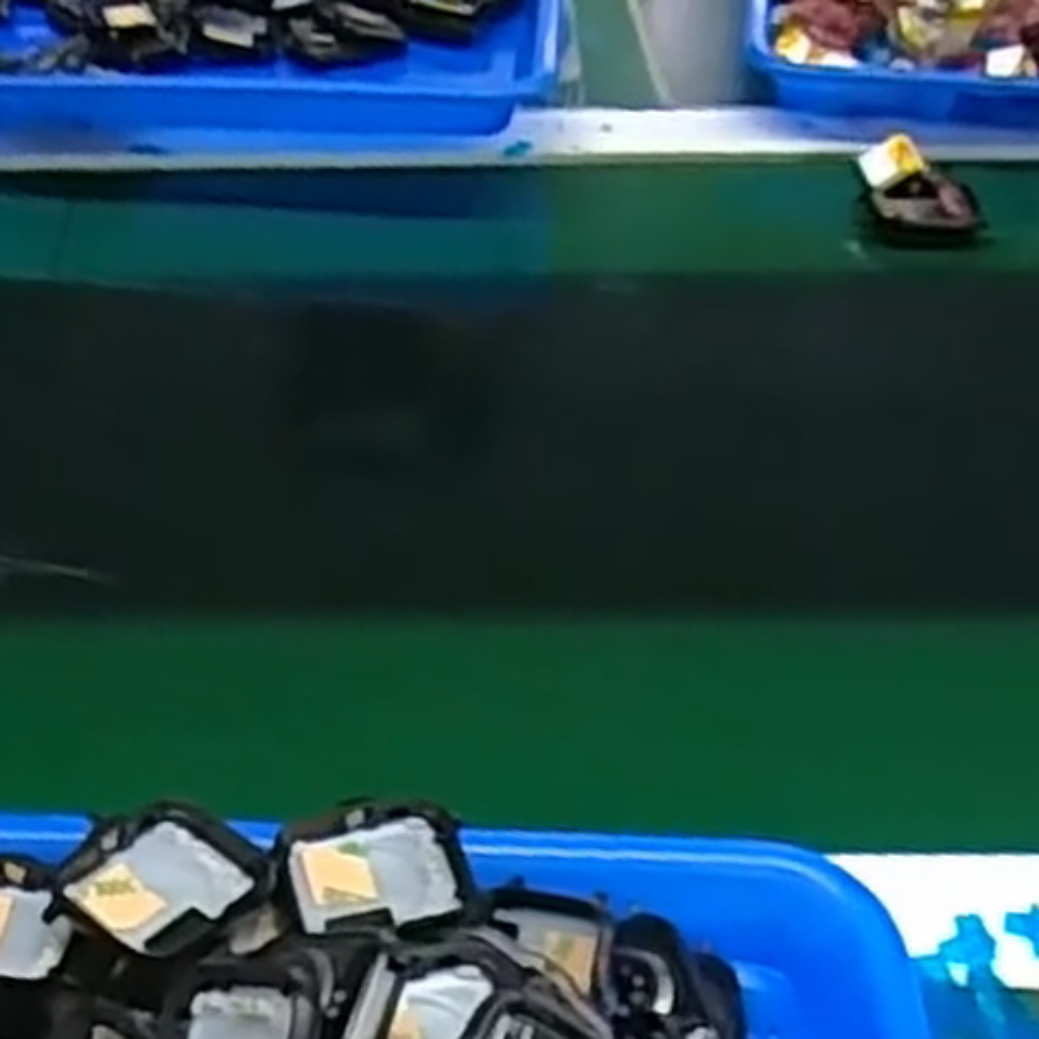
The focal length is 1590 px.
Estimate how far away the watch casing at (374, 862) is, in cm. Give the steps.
Endpoints: (277, 869), (469, 869)
Physical span ≈ 4.5 cm
Span in the image = 469 − 277 = 192 px
Distance from the camera = focal length × physical span / span in the image = 1590 × 4.5 / 192 = 37.3 cm
